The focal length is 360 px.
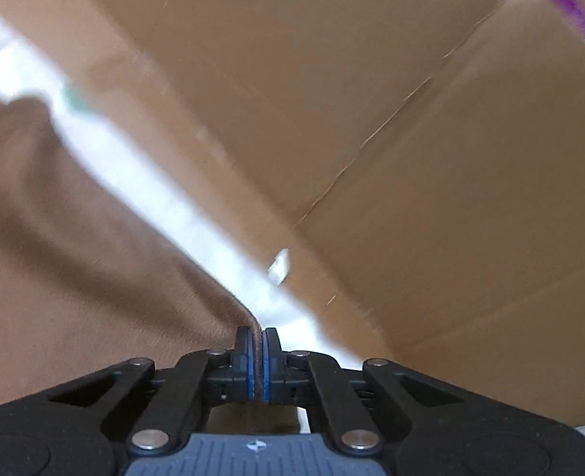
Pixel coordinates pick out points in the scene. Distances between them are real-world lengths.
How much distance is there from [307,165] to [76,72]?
199 mm

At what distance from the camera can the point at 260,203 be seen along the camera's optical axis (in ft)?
0.846

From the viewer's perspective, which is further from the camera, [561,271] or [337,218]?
[337,218]

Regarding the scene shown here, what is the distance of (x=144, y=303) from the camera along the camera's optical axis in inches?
5.71

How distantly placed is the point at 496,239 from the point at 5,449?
20.4cm

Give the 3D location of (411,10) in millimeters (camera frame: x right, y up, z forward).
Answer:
(61, 110, 142)

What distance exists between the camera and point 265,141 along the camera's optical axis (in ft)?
0.790

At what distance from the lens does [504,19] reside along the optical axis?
0.115 m

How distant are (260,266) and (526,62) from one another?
186mm

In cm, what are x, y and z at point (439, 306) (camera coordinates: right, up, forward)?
(9.2, -4.1, 20.6)

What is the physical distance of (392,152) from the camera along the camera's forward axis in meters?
0.186

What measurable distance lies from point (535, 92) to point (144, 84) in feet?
0.905

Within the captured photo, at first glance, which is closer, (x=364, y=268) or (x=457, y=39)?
(x=457, y=39)

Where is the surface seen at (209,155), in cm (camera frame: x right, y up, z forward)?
(-6.1, 6.2, 25.9)

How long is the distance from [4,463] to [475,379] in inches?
9.84

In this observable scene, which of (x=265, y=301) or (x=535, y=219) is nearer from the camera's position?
(x=535, y=219)

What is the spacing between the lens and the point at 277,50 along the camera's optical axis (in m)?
0.202

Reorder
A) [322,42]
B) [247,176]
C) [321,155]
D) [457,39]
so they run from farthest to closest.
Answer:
1. [247,176]
2. [321,155]
3. [322,42]
4. [457,39]

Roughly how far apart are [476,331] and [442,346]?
30 mm

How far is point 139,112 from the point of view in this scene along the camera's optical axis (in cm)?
24.4

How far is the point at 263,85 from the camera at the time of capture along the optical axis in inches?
8.69

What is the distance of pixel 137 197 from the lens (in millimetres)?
191

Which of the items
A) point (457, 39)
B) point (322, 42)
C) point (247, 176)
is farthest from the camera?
point (247, 176)
